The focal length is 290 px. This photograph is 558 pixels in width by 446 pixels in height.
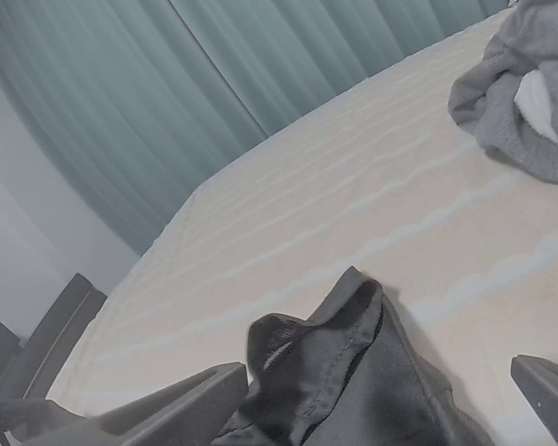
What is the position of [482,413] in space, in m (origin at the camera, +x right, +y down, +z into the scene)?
(0.078, 0.082, 0.086)

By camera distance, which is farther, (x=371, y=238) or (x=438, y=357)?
(x=371, y=238)

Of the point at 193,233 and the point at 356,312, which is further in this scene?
the point at 193,233

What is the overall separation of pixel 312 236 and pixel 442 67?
0.493m

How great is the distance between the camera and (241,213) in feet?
1.829

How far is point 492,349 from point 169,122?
73.15 inches

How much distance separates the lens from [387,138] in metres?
0.371

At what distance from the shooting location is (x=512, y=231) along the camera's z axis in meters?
0.135

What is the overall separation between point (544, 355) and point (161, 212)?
7.552 ft

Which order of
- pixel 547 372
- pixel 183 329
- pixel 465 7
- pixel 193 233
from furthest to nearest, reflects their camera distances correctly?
pixel 465 7 → pixel 193 233 → pixel 183 329 → pixel 547 372

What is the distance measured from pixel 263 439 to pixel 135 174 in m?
2.170

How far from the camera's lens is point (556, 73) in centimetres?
11.9

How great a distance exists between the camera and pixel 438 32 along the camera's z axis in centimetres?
97.8

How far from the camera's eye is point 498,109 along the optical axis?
17.5cm

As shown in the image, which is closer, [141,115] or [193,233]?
[193,233]

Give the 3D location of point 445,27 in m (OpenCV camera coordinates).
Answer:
(0.659, -0.865, 0.957)

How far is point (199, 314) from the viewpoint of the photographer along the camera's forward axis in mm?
354

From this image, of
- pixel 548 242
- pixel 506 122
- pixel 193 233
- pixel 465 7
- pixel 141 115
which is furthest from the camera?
pixel 141 115

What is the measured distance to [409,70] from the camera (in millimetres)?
654

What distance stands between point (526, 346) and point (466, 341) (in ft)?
0.098

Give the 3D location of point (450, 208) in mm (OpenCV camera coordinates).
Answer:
(124, -11, 187)

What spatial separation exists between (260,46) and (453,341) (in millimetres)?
1457

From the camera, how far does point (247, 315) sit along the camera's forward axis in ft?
0.905
